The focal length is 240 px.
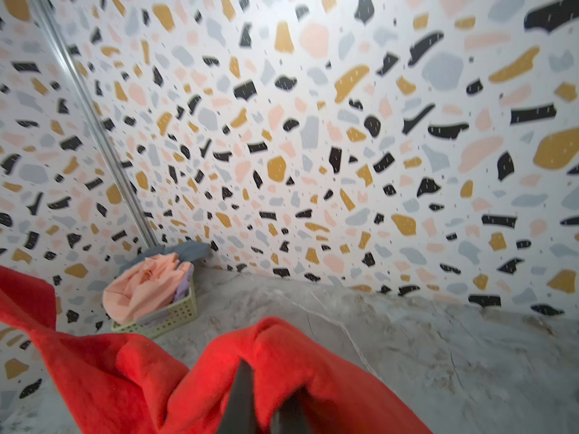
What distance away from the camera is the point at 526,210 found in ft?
1.632

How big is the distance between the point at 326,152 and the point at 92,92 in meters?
0.726

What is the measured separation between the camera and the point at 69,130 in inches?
25.56

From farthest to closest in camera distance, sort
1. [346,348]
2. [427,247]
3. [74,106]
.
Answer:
[74,106] > [427,247] > [346,348]

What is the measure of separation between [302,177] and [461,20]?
1.193 ft

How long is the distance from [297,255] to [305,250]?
31 mm

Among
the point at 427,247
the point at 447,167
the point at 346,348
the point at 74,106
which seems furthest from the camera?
the point at 74,106

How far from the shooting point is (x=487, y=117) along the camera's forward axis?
0.451 metres

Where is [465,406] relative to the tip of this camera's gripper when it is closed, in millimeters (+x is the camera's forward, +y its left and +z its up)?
(348, -299, -244)

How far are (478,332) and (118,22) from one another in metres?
1.050

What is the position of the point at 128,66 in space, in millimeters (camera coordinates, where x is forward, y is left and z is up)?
(605, 434, 379)

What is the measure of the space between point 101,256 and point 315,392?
93.7cm

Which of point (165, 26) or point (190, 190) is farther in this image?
point (190, 190)

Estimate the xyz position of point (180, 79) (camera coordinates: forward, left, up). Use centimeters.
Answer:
(58.2, 27.6, 32.5)

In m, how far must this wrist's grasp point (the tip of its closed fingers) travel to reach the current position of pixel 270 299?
0.624

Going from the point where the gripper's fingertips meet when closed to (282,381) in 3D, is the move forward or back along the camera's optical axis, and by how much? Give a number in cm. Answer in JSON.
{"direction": "back", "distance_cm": 2.2}

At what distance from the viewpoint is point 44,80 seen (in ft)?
1.943

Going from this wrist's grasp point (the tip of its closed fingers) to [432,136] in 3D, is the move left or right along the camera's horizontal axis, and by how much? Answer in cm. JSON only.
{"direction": "right", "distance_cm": 27.5}

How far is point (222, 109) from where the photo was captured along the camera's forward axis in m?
0.587

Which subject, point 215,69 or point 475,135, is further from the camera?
point 215,69

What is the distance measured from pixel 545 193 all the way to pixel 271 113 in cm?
52.4

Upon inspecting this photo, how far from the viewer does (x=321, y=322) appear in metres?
0.612

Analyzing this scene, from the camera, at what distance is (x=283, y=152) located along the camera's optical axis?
1.948 feet

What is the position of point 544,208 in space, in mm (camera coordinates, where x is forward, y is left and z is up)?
(488, -446, 15)

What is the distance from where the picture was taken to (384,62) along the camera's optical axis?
17.93 inches

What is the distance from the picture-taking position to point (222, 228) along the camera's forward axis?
30.44 inches
